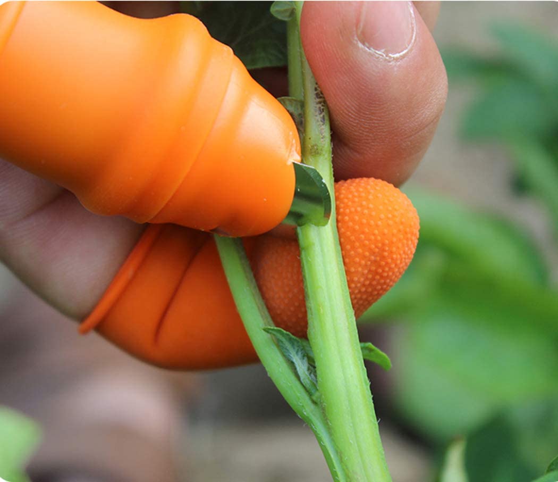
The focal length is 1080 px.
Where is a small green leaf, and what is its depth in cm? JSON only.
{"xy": [297, 357], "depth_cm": 15.2}
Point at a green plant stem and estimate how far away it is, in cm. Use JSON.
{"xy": [270, 348], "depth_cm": 15.4}
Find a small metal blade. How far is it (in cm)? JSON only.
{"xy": [309, 198], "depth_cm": 14.8}
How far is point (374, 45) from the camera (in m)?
0.157
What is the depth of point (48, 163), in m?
0.135
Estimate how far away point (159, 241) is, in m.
0.181
